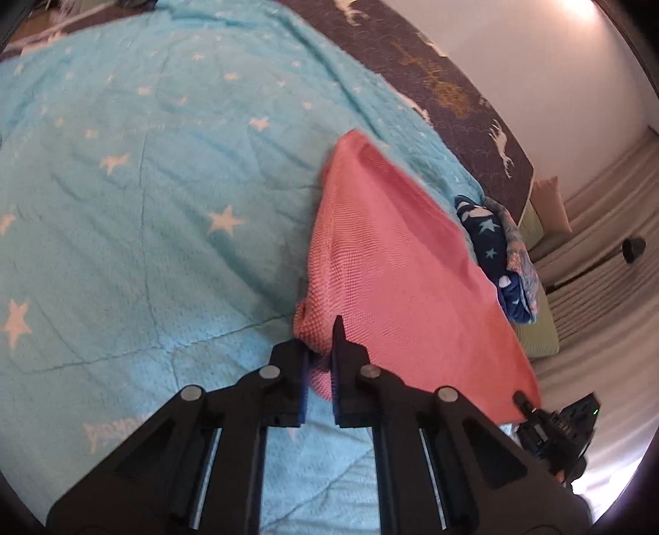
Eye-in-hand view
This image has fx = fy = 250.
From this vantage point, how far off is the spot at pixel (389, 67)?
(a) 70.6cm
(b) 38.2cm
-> a
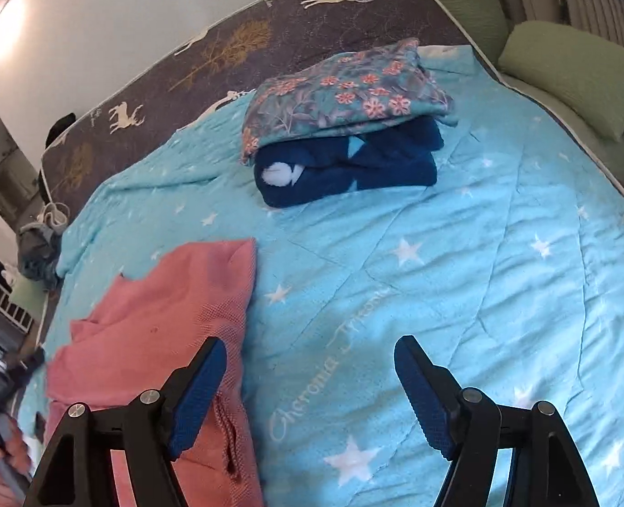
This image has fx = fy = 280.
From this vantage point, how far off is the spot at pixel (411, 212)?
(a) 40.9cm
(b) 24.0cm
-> b
